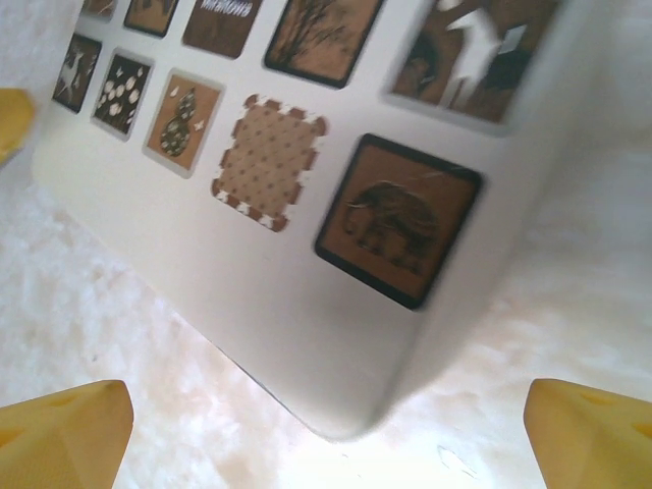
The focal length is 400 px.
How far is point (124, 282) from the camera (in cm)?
31.0
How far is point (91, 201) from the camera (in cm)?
19.2
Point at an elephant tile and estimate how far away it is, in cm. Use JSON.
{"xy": [403, 201], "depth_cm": 10.9}
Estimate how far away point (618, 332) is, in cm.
15.0
